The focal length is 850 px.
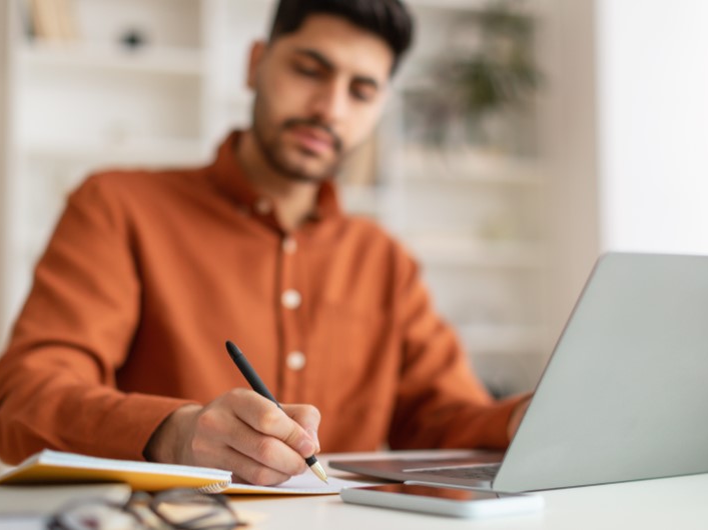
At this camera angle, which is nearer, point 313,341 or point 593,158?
point 313,341

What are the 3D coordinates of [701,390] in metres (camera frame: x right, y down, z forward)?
(0.32, 0.11, 0.77)

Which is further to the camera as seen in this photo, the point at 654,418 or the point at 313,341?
the point at 313,341

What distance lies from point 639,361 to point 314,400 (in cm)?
87

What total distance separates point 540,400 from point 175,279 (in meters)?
0.94

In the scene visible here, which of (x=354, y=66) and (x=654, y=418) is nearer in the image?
(x=654, y=418)

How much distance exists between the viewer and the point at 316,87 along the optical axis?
156 cm

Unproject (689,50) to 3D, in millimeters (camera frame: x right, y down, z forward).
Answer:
(1202, -770, 3029)

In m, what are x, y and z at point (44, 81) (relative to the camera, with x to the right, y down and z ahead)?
(-1.13, -0.67, 3.11)

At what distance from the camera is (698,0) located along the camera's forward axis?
305cm

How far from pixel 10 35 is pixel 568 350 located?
9.25ft

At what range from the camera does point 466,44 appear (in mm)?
3669

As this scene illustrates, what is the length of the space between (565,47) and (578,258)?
0.88 m

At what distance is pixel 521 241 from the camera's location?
368 centimetres

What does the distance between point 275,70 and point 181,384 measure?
23.9 inches

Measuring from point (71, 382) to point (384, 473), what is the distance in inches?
17.0

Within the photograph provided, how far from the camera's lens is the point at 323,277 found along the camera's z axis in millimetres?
1587

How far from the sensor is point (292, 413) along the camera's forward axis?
2.44ft

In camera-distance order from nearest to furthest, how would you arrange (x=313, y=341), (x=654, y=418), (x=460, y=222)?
(x=654, y=418) < (x=313, y=341) < (x=460, y=222)

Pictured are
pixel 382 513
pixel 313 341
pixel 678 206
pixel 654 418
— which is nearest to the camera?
pixel 382 513

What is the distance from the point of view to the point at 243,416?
0.73 metres

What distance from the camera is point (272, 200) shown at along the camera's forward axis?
5.41 feet

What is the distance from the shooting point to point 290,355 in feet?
4.84
